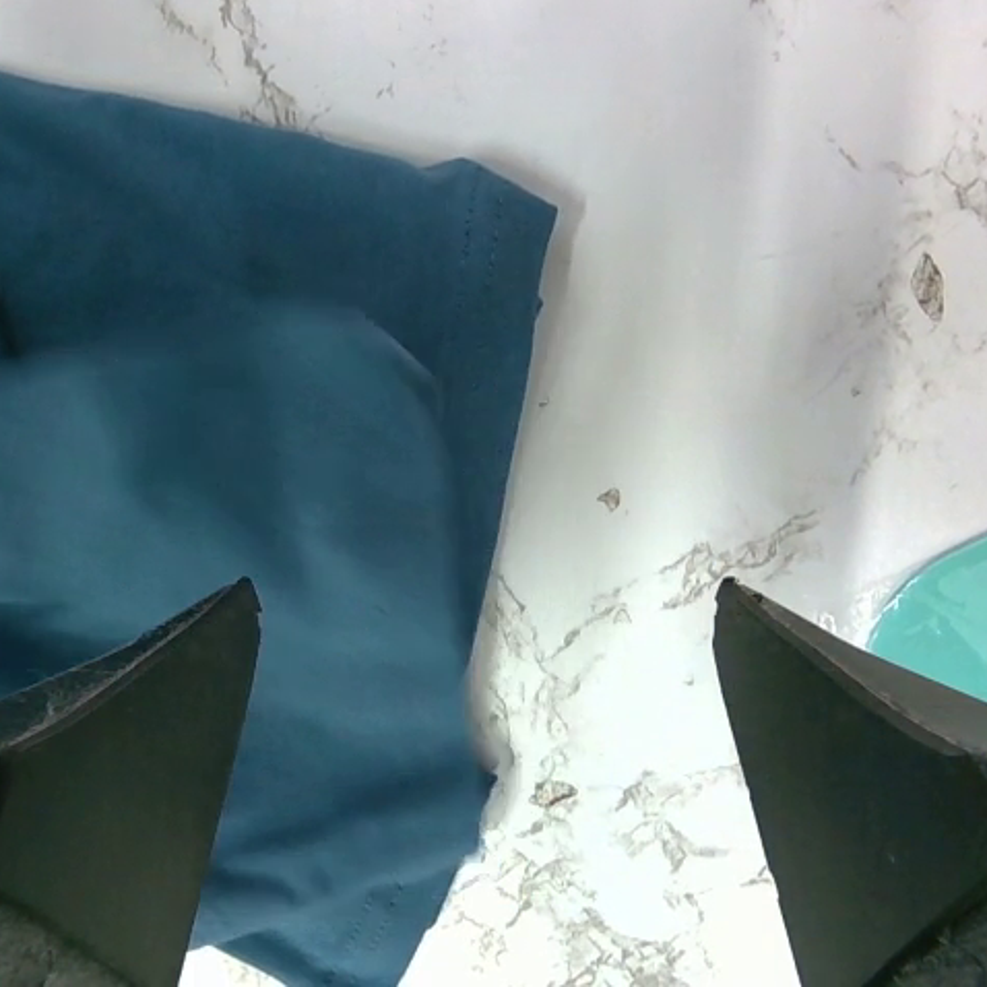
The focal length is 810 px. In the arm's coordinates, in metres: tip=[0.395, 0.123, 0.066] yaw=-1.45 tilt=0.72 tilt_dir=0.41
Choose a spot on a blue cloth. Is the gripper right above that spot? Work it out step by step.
Blue cloth: at (164, 352)
Spot straight below the gripper: (536, 540)
Offset right in the image: about -0.096 m
Offset up in the image: about 0.046 m
Image right, in the arm's axes = (cos(yaw), sin(yaw)) = (cos(-1.45), sin(-1.45)) = (0.121, -0.993)
Image up, in the arm's axes = (-sin(yaw), cos(yaw)) = (0.993, 0.121)
Move = offset right * image right + offset up * image up = -0.096 * (0.121, -0.993) + 0.046 * (0.993, 0.121) = (0.034, 0.101) m
New position = tip + move = (0.395, 0.123) + (0.034, 0.101) = (0.429, 0.224) m
Distance to move = sqrt(0.034^2 + 0.101^2) = 0.107 m
Lined up (within 0.02 m)? 0.107 >= 0.02, so no
